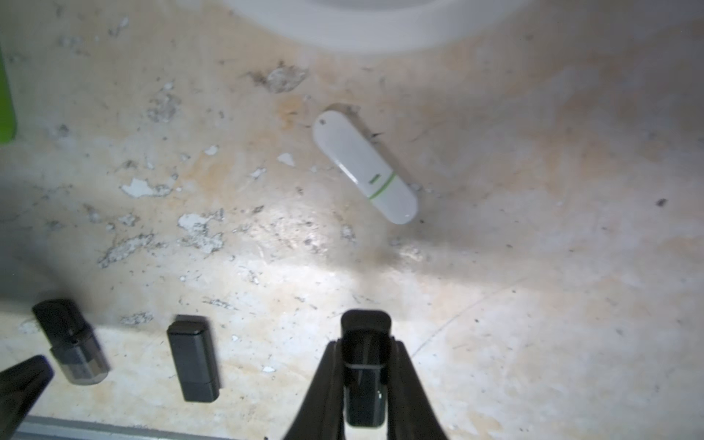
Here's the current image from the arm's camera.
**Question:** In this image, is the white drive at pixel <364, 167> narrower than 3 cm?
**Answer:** Yes

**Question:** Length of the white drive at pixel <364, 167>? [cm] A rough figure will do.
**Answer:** 6 cm or so.

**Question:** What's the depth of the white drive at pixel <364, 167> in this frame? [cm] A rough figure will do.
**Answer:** 11 cm or so.

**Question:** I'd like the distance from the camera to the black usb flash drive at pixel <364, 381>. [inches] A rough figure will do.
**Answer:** 3 in from the camera.

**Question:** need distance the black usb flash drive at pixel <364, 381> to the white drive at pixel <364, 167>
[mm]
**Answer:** It comes to 79 mm.

